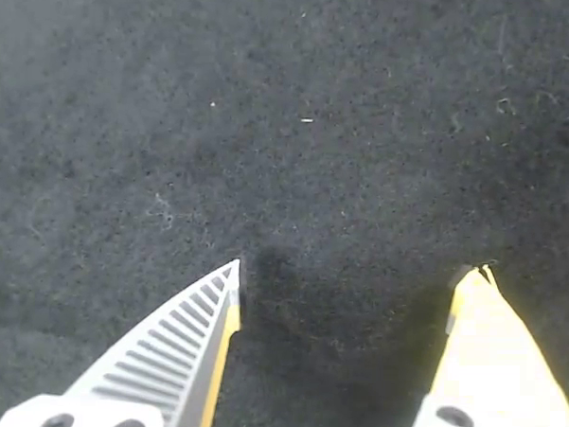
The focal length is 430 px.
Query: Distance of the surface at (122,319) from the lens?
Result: 133mm
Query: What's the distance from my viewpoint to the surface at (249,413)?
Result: 139mm
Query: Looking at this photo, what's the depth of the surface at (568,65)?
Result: 124mm
